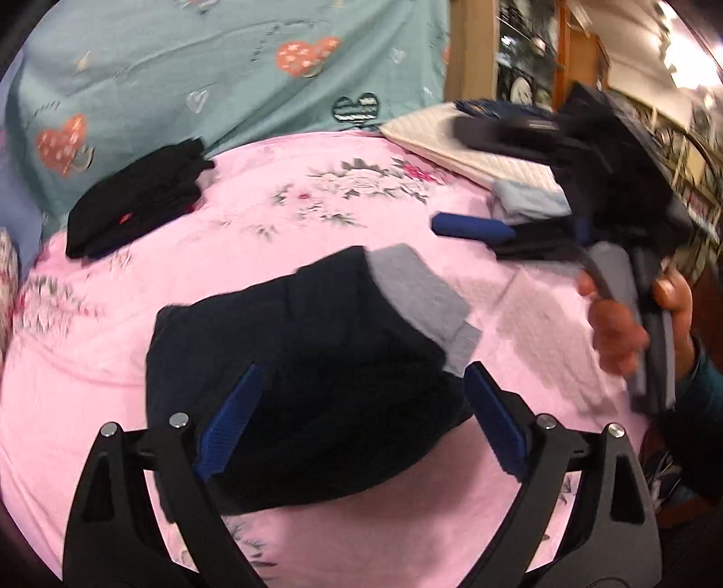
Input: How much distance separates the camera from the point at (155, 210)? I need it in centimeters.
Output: Approx. 33.5 cm
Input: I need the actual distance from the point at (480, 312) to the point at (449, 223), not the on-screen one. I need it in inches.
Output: Approx. 5.2 in
